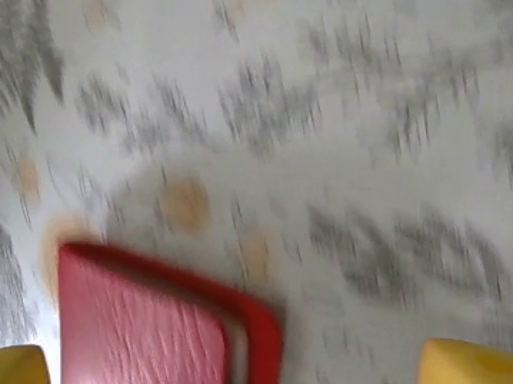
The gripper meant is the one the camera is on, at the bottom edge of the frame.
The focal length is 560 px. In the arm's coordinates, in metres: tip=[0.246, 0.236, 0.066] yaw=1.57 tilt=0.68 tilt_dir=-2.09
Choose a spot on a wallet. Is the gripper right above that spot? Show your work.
Wallet: at (170, 353)
Going straight down, the gripper lands at: (358, 278)
Error right in the image ≈ -0.048 m
Error up in the image ≈ -0.025 m
Image right, in the arm's axes = (cos(yaw), sin(yaw)) = (cos(1.57), sin(1.57)) = (0.001, 1.000)
Image up, in the arm's axes = (-sin(yaw), cos(yaw)) = (-1.000, 0.001)
Move = error right × image right + error up × image up = -0.048 × (0.001, 1.000) + (-0.025) × (-1.000, 0.001) = (0.025, -0.048) m
Goal = tip + move = (0.246, 0.236) + (0.025, -0.048) = (0.271, 0.188) m
Distance to move = √(0.025² + (-0.048)²) = 0.054 m
Lined up (within 0.02 m)? 0.054 ≥ 0.02, so no
